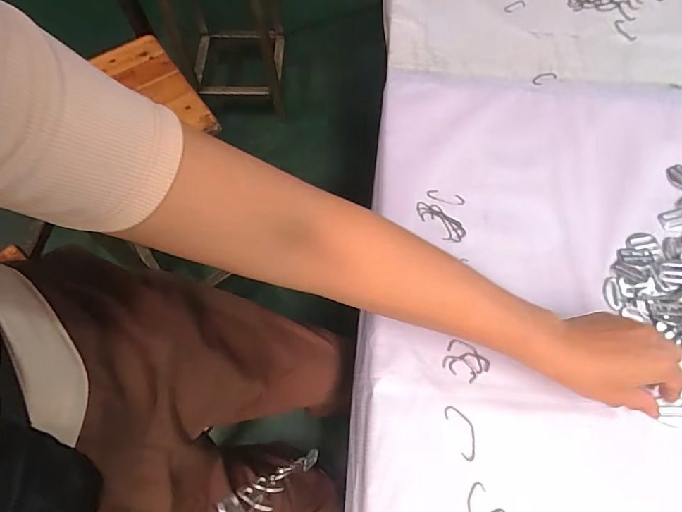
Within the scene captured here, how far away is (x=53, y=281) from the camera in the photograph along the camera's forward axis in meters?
0.41

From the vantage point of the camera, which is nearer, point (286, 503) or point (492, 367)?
point (492, 367)

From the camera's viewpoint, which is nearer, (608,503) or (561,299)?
(608,503)

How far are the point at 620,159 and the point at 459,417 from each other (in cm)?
35.2

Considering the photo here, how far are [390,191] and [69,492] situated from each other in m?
0.39

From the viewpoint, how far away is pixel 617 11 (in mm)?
555

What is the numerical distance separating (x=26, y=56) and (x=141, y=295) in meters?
0.32

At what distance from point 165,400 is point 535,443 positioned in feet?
1.23

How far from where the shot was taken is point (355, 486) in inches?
14.01

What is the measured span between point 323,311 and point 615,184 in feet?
2.07

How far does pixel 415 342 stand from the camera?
38.7 centimetres

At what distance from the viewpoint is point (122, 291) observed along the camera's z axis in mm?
435

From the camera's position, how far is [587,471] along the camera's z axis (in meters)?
0.34

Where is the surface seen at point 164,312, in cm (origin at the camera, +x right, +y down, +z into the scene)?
(-19.1, 6.2, 44.2)

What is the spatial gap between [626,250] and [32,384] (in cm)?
56.3

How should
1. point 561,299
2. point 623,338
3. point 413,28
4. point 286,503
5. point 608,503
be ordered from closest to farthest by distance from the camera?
1. point 623,338
2. point 608,503
3. point 561,299
4. point 413,28
5. point 286,503

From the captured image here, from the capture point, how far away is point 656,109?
0.49 metres

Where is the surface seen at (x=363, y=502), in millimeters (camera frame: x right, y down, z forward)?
(19, 207, 341)

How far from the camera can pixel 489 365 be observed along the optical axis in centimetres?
37.8

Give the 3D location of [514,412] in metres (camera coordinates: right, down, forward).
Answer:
(0.156, 0.140, 0.364)

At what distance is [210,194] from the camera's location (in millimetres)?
218

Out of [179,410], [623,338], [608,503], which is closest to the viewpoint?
[623,338]
